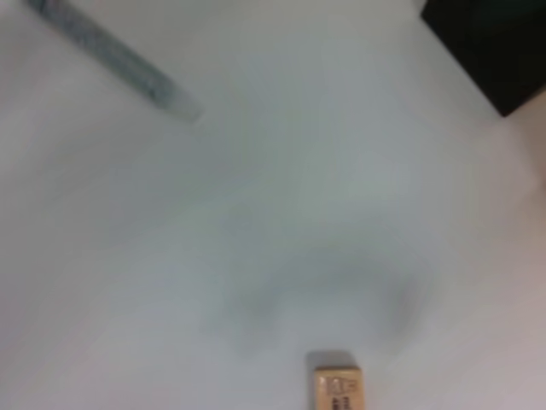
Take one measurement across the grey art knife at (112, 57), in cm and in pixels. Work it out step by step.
Physical size ≈ 1.6 cm
Opposite edges: (105, 67), (124, 42)
Size in the image = √((124 − 105)² + (67 − 42)²) = 31 px
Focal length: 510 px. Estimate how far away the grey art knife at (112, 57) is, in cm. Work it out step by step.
Distance = focal length × physical size ÷ size in the image = 510 × 1.6 ÷ 31 = 26.3 cm
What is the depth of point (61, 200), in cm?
25.9
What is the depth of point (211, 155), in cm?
26.2
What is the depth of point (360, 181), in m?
0.259
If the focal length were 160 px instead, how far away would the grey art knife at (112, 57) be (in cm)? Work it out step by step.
Distance = focal length × physical size ÷ size in the image = 160 × 1.6 ÷ 31 = 8.3 cm
